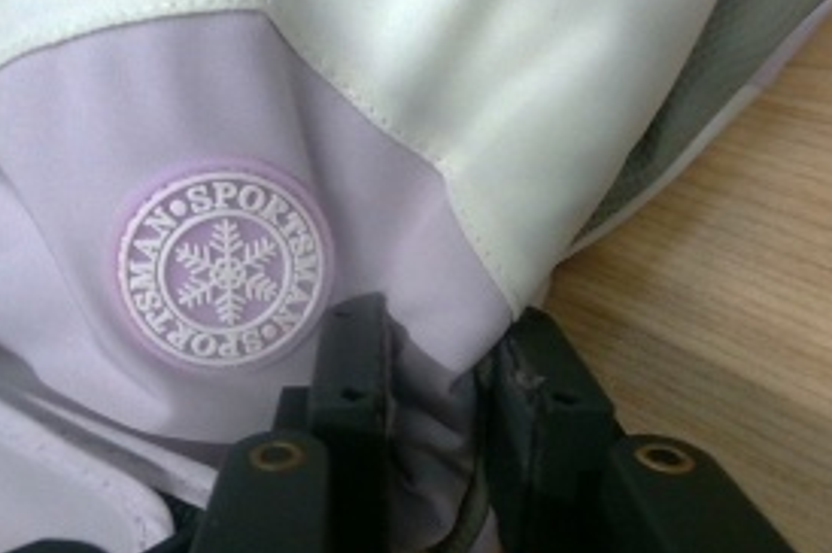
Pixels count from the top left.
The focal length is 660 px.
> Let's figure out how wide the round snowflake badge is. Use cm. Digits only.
2.7
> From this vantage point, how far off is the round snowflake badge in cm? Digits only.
8.4
